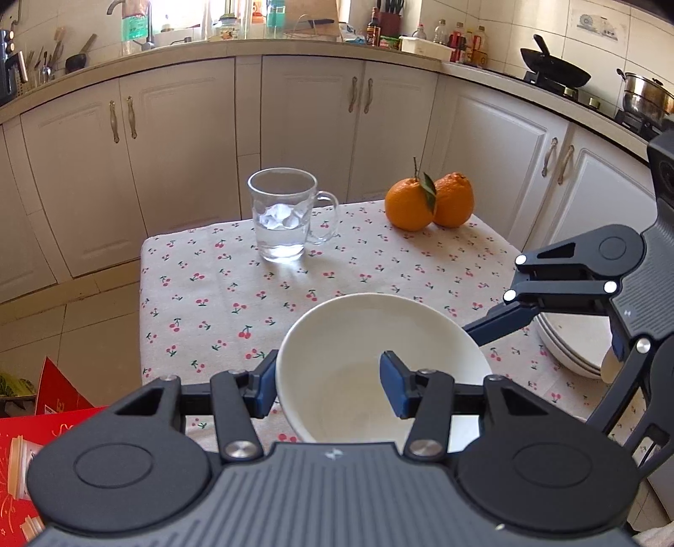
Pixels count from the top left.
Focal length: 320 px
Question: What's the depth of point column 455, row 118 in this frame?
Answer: 43.1 in

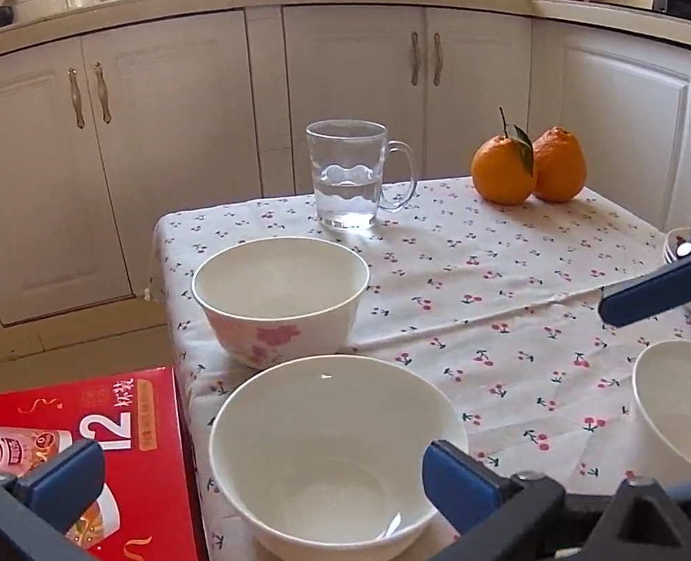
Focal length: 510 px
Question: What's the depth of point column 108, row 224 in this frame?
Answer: 44.9 in

